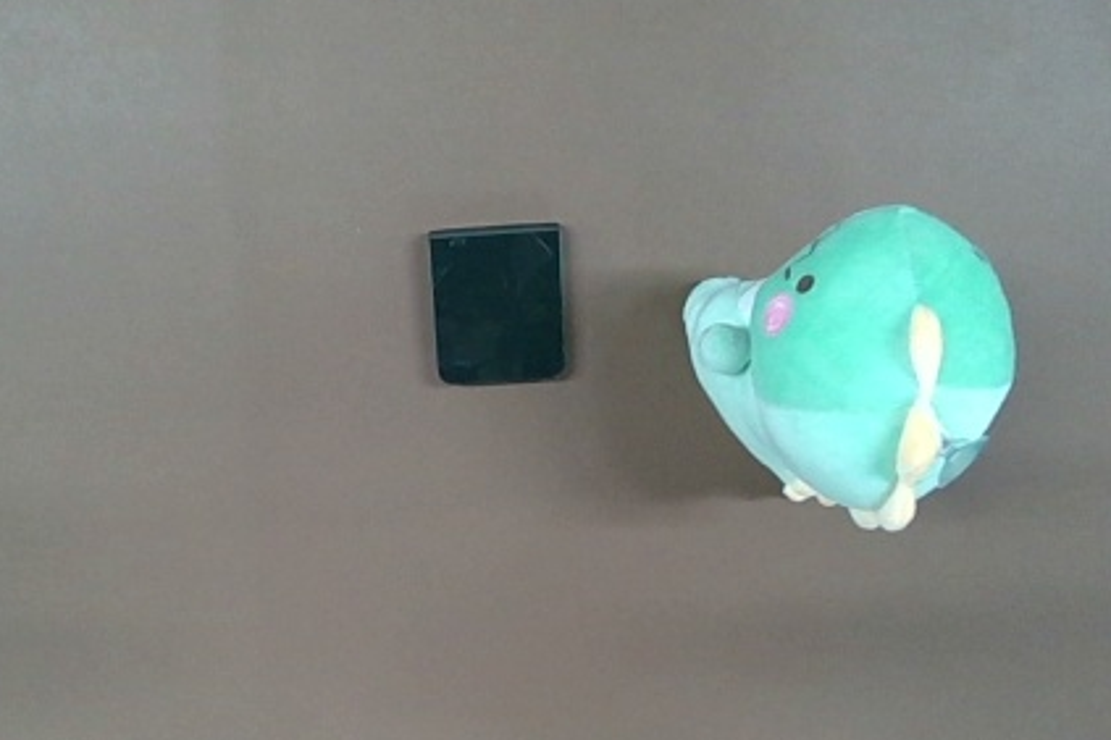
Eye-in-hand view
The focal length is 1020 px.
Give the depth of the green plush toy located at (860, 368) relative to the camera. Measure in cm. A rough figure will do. 40
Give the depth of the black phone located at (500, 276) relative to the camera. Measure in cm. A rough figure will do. 55
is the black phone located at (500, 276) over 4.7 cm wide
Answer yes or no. yes
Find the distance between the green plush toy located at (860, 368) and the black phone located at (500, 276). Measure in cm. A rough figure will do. 22
